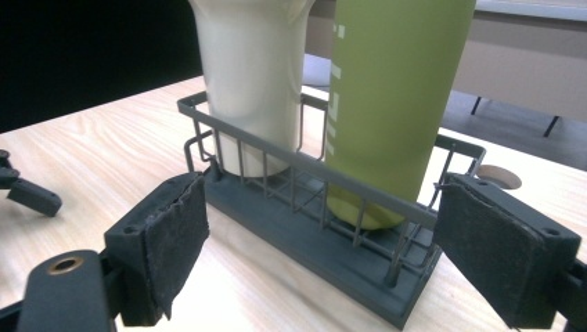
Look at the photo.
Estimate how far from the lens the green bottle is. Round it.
15 centimeters

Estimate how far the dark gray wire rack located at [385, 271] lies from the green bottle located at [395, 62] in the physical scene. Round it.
15 centimeters

